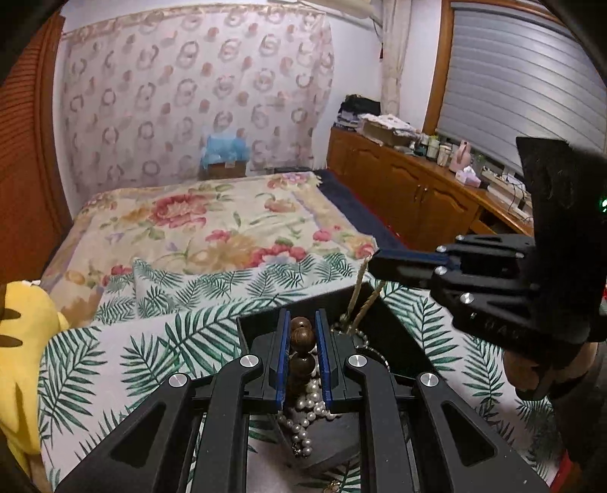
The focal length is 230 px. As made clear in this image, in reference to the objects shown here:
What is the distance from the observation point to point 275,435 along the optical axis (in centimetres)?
14.8

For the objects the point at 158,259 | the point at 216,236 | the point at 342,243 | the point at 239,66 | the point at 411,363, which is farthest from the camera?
the point at 239,66

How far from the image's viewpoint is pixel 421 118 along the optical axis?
1.505 metres

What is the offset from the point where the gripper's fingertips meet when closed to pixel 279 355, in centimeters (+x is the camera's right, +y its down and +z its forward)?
(-0.9, 0.3, -4.6)

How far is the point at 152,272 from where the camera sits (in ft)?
1.739

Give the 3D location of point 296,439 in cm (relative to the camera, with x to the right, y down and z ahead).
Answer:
(-0.5, 14.0, 14.0)

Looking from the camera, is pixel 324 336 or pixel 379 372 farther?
pixel 324 336

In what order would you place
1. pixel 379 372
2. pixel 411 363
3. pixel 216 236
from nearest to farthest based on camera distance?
pixel 379 372 → pixel 411 363 → pixel 216 236

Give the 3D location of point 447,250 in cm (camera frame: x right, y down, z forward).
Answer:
(10.0, -0.5, 14.0)

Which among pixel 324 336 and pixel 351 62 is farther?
pixel 351 62

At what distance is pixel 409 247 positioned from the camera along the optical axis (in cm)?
148.3

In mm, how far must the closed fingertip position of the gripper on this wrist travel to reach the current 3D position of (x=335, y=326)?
104

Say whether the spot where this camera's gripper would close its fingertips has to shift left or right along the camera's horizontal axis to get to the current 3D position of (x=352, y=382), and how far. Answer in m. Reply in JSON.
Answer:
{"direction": "right", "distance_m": 0.018}

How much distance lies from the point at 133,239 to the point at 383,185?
61.89 inches

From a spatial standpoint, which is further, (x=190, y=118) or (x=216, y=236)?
(x=190, y=118)

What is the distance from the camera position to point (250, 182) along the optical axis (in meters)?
1.186

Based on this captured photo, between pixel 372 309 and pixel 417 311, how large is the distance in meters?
0.100

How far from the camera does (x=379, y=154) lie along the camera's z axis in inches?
60.96

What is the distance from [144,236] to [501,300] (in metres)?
0.963

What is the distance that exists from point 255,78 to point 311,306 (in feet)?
6.367

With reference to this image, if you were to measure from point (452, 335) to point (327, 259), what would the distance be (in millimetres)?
497

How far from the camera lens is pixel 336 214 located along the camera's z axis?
3.419 feet

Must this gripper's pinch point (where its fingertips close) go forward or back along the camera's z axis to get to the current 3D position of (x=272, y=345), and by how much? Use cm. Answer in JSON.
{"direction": "back", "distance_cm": 3.9}

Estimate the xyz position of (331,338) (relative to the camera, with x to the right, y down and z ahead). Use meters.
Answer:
(0.012, 0.035, 0.097)

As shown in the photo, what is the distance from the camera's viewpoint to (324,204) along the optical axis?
110.2cm

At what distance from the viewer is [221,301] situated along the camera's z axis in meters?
0.569

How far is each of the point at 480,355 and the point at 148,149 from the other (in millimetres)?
2091
